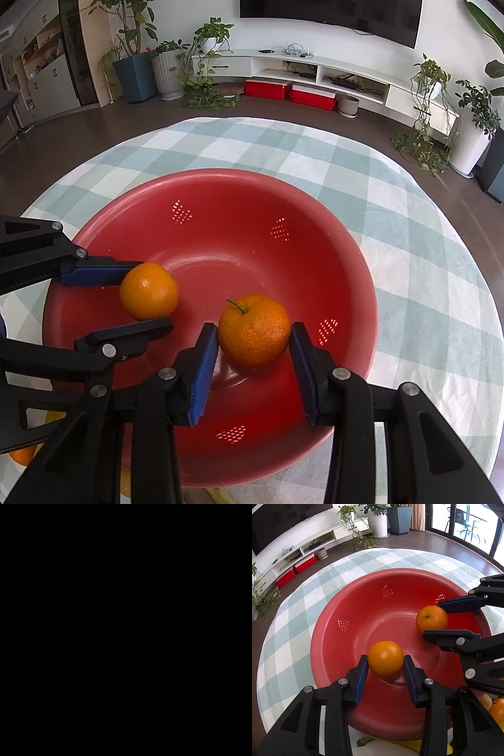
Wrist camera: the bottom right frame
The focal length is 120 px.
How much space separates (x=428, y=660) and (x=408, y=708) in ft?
0.224

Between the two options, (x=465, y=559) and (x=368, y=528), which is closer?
(x=465, y=559)

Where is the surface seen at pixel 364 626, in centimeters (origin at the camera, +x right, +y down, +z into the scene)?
(-1.9, -0.5, 17.0)

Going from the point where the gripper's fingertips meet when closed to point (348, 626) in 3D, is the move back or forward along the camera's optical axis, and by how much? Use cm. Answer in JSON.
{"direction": "forward", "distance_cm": 2.6}

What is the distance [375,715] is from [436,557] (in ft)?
1.205

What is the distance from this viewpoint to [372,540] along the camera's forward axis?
4.449 ft

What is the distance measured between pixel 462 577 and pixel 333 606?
280 mm

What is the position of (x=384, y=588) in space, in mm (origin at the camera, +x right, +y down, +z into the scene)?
(8, -59, 165)

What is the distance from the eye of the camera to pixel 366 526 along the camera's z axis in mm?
1264

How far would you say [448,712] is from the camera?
65 mm

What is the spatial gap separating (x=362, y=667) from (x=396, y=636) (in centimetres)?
8.1

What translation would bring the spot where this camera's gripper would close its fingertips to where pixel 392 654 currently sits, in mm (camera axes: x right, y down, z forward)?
(5, -10, -25)

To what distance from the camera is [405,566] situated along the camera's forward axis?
0.248m

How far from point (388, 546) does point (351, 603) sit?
161.2cm

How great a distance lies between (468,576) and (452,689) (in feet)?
0.926

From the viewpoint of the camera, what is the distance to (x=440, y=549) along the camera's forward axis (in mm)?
1195

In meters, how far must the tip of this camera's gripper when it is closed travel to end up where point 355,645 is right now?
0.049

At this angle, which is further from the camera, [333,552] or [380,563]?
[333,552]

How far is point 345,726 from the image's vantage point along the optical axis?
0.044 meters

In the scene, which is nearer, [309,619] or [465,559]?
[309,619]

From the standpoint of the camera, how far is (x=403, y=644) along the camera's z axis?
15.7cm

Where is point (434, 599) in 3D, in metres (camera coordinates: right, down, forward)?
(0.078, -0.042, 0.151)

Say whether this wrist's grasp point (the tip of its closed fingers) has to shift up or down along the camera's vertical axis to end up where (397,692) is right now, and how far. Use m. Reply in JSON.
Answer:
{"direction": "down", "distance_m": 0.040}

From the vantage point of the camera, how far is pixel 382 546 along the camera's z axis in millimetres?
1345

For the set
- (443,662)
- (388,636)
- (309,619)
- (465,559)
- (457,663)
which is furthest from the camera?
(465,559)

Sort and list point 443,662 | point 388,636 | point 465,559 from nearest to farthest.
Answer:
point 443,662, point 388,636, point 465,559

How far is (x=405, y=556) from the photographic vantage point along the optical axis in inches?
10.79
